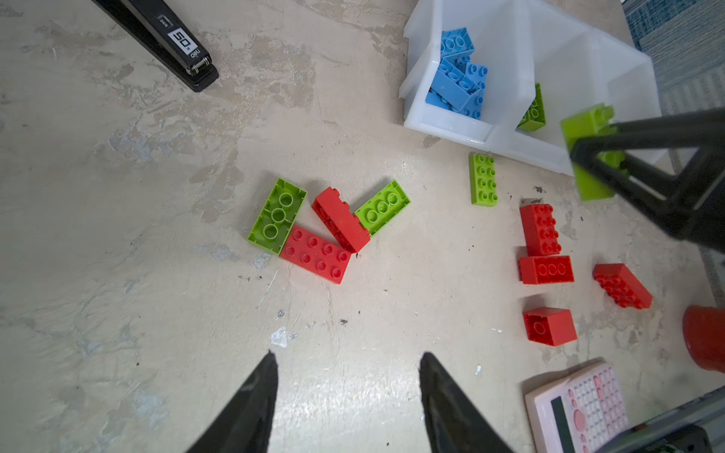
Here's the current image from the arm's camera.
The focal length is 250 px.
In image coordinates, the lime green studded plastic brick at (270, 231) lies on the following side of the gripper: left.
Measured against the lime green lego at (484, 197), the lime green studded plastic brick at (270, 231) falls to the left in the image.
